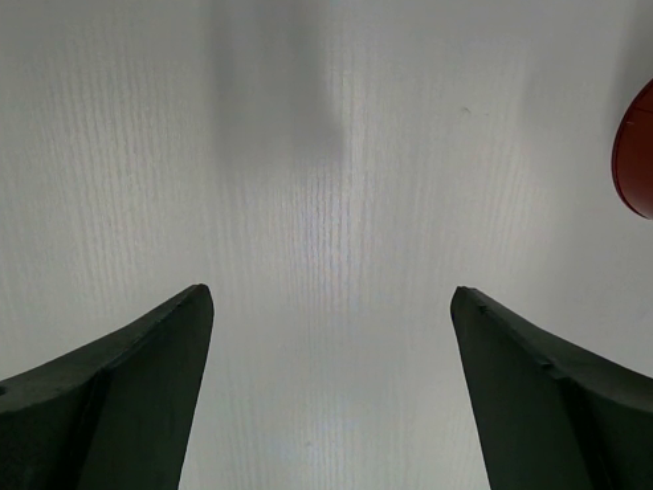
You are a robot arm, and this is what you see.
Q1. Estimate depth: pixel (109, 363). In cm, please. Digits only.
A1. 9.1

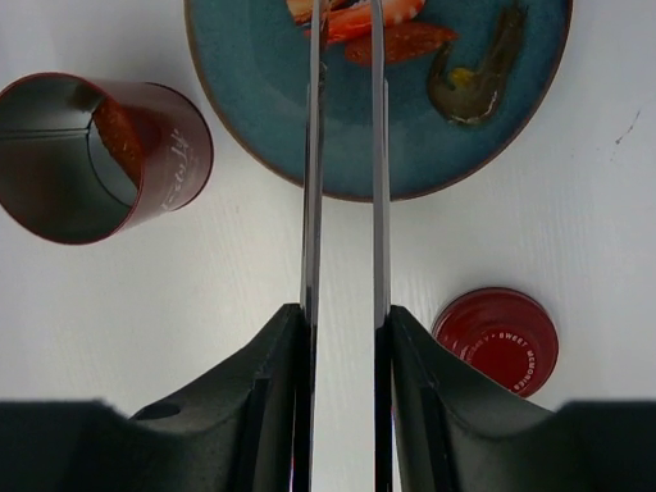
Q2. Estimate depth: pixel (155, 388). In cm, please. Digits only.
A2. 39.0

